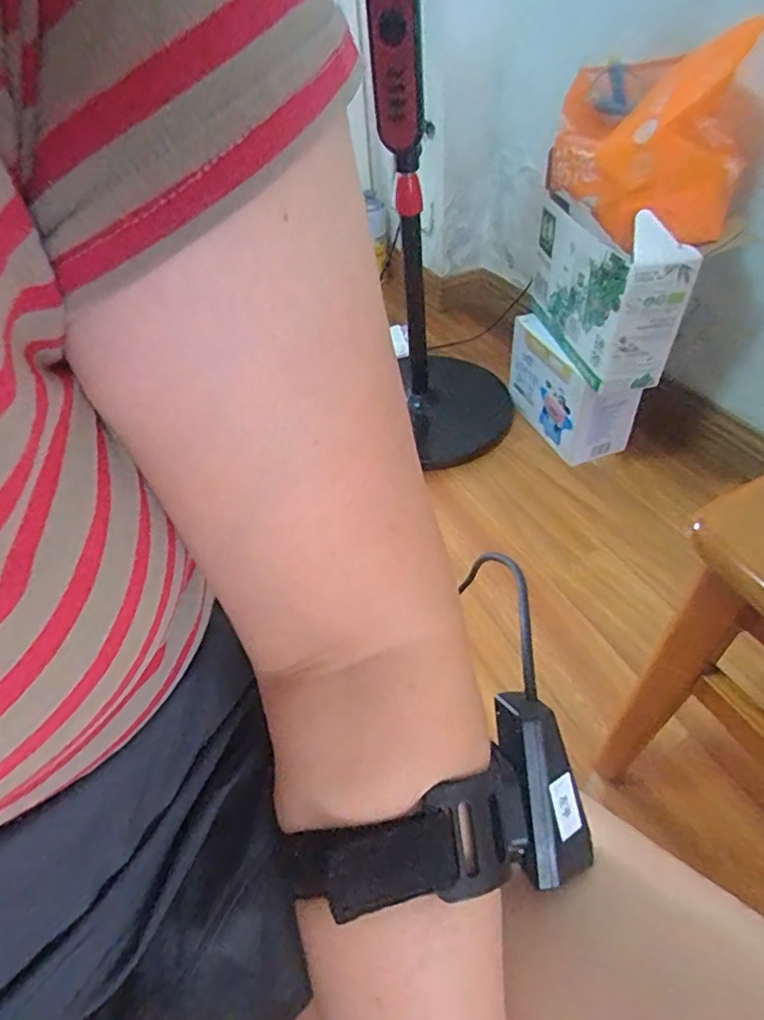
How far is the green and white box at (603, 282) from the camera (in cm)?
95.7
